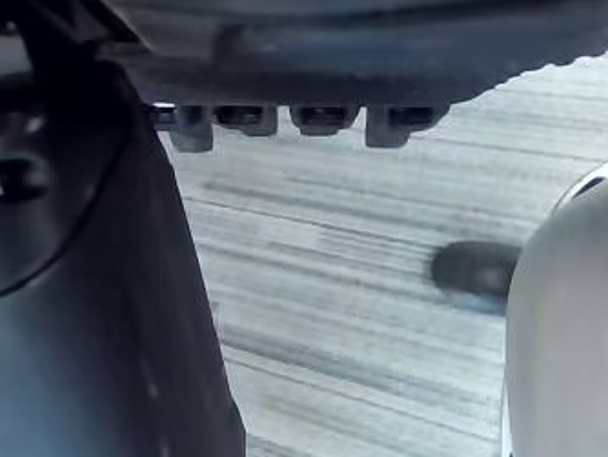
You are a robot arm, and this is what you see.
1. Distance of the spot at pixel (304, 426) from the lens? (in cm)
60.8 cm
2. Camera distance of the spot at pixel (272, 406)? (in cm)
62.1 cm
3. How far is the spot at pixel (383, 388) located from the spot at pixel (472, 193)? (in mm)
224 mm
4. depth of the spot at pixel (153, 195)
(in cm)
6.1 cm
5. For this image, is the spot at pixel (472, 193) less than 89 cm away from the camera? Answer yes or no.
Yes
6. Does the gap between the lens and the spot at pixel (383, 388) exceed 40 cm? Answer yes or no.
Yes
